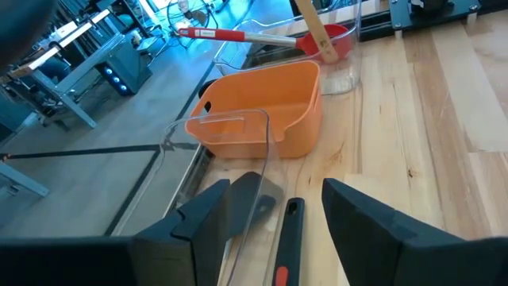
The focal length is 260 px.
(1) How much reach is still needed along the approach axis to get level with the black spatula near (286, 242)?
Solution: 127mm
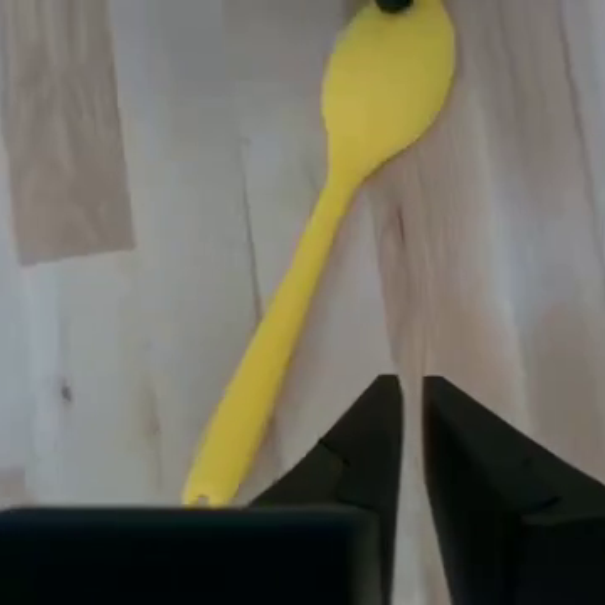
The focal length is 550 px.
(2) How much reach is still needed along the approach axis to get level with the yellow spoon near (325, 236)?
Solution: 89mm
